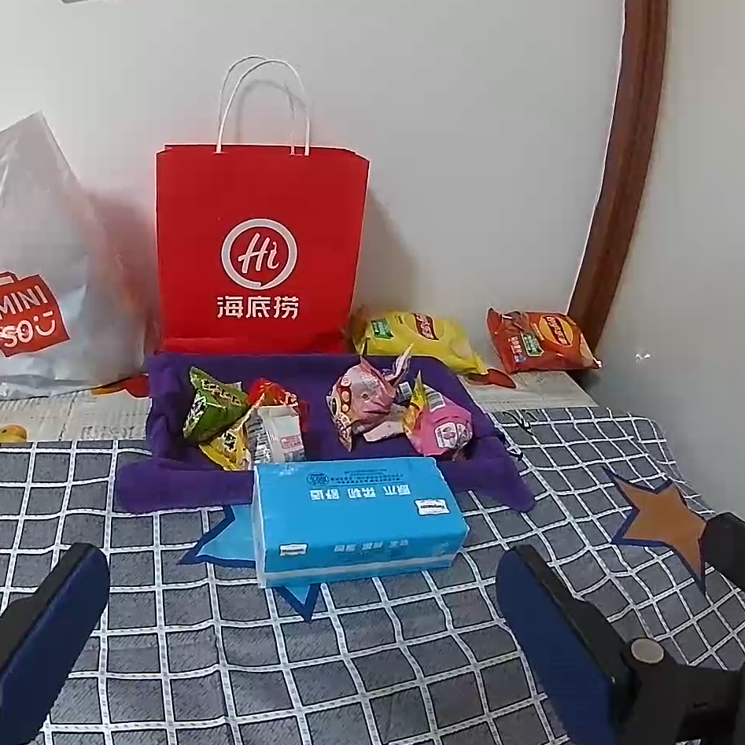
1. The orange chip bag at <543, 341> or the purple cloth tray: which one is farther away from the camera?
orange chip bag
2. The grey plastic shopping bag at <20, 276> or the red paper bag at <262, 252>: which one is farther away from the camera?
red paper bag
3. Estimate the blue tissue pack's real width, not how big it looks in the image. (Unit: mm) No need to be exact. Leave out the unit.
94
